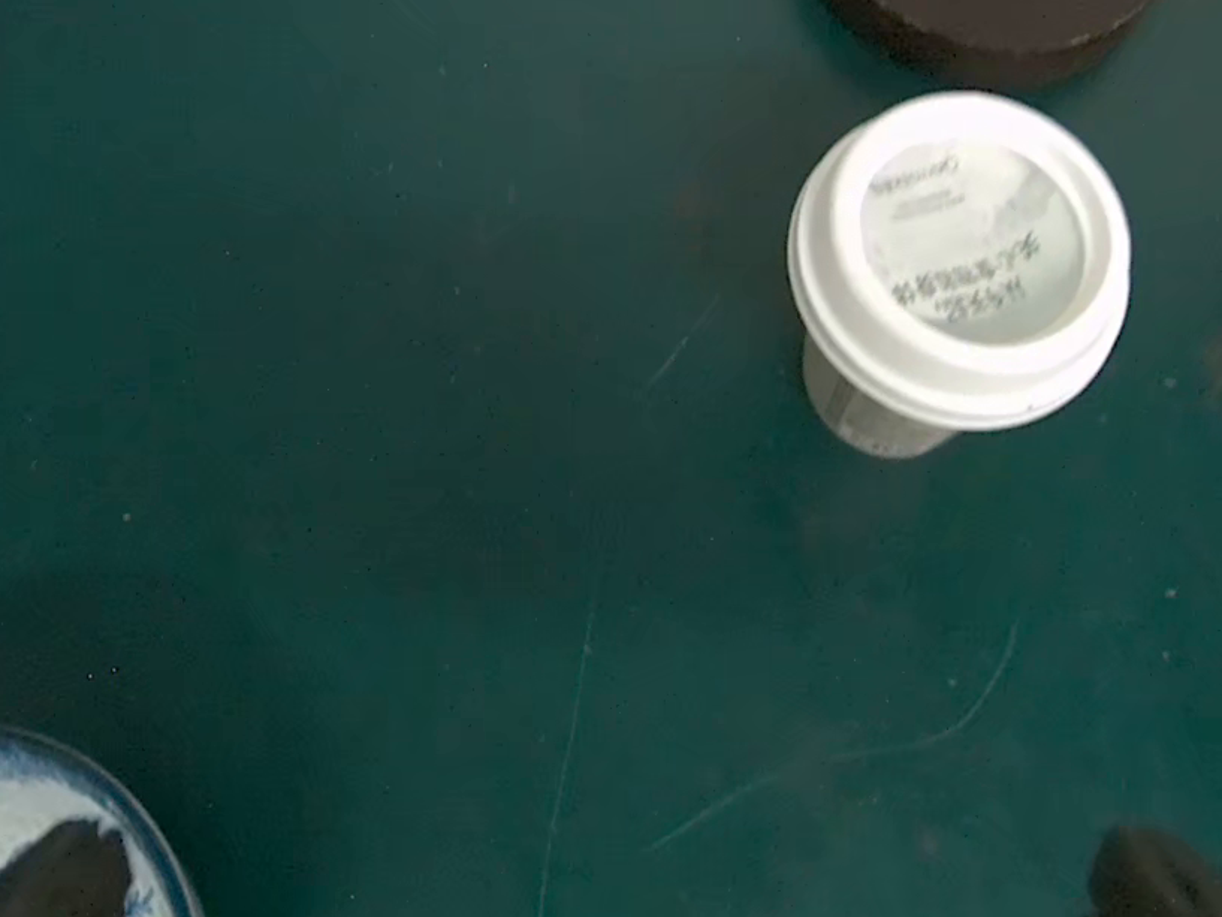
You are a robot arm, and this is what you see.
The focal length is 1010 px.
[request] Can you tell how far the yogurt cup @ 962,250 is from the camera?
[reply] about 21.8 cm
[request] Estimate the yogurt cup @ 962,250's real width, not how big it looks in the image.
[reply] about 7.1 cm
